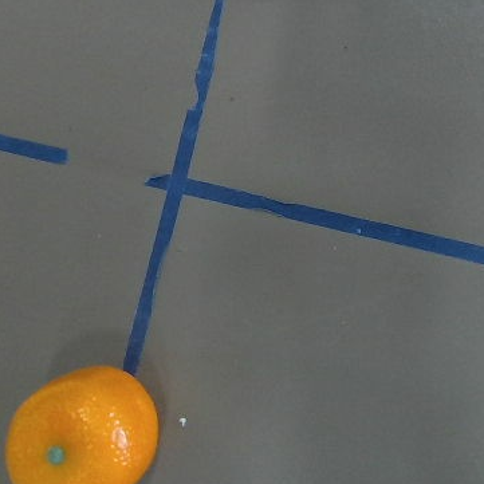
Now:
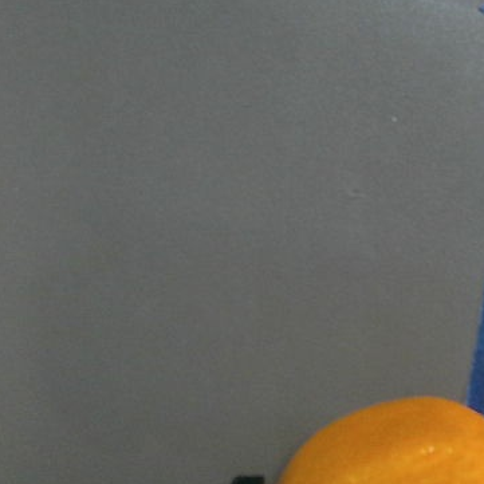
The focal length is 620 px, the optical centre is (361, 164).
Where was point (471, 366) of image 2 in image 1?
[125, 354]
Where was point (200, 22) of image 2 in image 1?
[16, 188]
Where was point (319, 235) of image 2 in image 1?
[62, 289]
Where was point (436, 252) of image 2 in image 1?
[113, 300]
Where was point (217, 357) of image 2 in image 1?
[15, 342]
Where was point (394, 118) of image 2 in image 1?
[99, 235]
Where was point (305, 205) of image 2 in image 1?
[56, 275]
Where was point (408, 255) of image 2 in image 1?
[100, 300]
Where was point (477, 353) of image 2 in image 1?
[128, 348]
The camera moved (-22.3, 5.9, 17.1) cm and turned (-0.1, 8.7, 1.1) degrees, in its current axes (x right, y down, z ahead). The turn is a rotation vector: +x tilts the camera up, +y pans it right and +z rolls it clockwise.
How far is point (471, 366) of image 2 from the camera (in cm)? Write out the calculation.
Match in image 1: (125, 354)
Lens distortion: small
With the camera's turn undone = (125, 354) rotated by (0.1, -8.7, -1.1) degrees = (14, 373)
Parallax in x = 14 - 471 = -457 px
Pixels from centre = 14 - 361 = -347 px
Depth = (focal length · move right - pixels from centre · move ahead) / parallax = (620 · (-22.3) - (-347) · 17.1) / (-457) = (-13826 - (-5933.7)) / (-457) = -7892.3 / (-457) = 17.3 cm
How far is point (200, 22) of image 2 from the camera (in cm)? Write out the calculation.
Match in image 1: (16, 188)
Lens distortion: small
With the camera's turn undone = (16, 188) rotated by (0.1, -8.7, -1.1) degrees = (-119, 198)
Parallax in x = -119 - 200 = -319 px
Pixels from centre = -119 - 361 = -480 px
Depth = (focal length · move right - pixels from centre · move ahead) / parallax = (620 · (-22.3) - (-480) · 17.1) / (-319) = (-13826 - (-8208)) / (-319) = -5618 / (-319) = 17.6 cm
